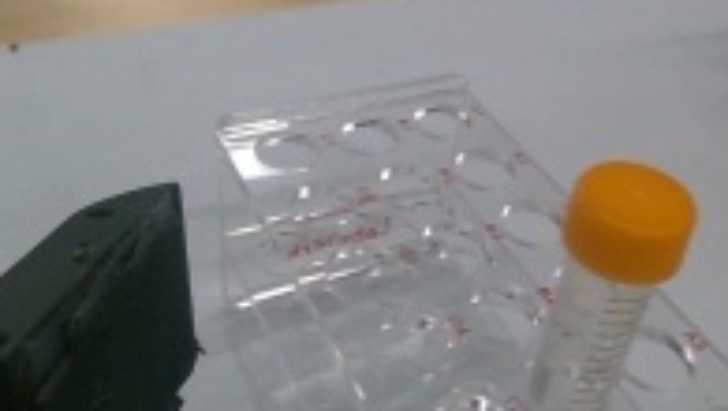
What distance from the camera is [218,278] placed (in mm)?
280

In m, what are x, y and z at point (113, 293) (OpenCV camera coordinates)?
(-0.023, 0.008, 0.078)

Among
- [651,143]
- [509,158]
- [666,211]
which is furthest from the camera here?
[651,143]

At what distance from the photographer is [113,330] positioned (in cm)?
7.8

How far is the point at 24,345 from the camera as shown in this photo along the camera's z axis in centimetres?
6.5

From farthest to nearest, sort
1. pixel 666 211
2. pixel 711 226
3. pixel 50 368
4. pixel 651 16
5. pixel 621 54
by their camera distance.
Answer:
pixel 651 16 > pixel 621 54 > pixel 711 226 > pixel 666 211 > pixel 50 368

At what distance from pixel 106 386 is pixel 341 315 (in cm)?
10.4

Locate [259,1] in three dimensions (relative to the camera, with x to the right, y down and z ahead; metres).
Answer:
(-0.060, -0.118, 0.477)

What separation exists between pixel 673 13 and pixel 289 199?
34.9 cm

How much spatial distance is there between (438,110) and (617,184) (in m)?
0.111

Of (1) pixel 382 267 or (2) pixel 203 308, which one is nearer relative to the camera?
(1) pixel 382 267

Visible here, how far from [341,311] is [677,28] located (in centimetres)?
35.4

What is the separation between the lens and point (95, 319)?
0.074 m

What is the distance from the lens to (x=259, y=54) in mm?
395

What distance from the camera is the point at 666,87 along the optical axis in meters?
0.401

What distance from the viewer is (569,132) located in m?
0.363

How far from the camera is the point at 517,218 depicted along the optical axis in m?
0.210

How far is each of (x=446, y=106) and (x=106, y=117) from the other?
0.166m

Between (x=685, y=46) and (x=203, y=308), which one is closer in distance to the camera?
(x=203, y=308)

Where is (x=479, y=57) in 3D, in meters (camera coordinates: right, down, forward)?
(0.059, -0.074, 0.408)

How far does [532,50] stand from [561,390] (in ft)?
0.971

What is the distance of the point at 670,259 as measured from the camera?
12.9cm

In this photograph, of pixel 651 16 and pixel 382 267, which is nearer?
pixel 382 267
